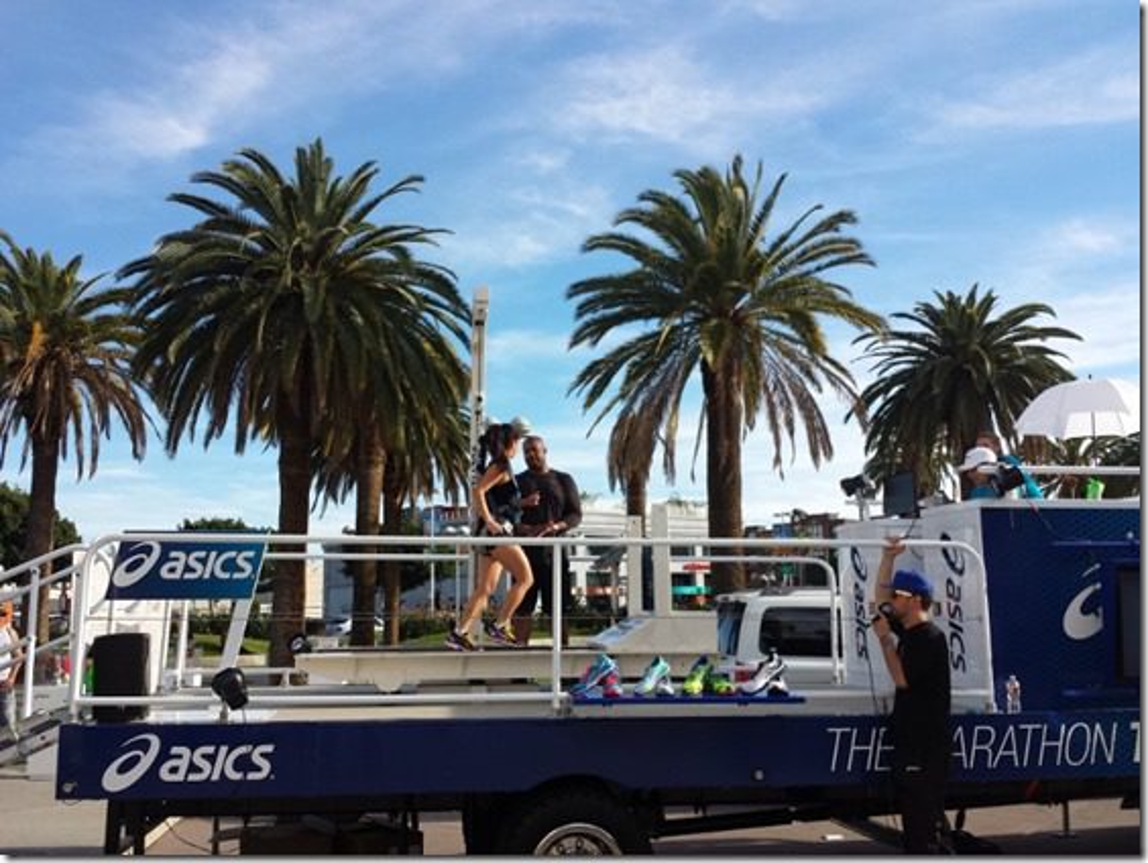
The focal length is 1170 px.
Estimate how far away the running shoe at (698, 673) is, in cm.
635.9
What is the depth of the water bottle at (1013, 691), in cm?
636.7
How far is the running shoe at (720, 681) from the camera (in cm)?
639.1
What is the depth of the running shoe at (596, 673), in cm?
616.8
